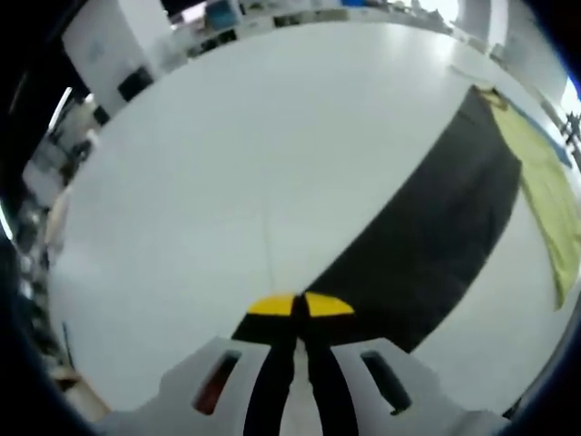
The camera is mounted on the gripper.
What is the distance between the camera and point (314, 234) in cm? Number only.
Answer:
14.9
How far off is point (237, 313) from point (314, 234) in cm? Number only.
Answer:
8.8
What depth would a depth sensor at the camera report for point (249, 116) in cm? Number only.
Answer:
23.1
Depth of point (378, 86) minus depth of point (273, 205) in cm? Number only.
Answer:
5.8
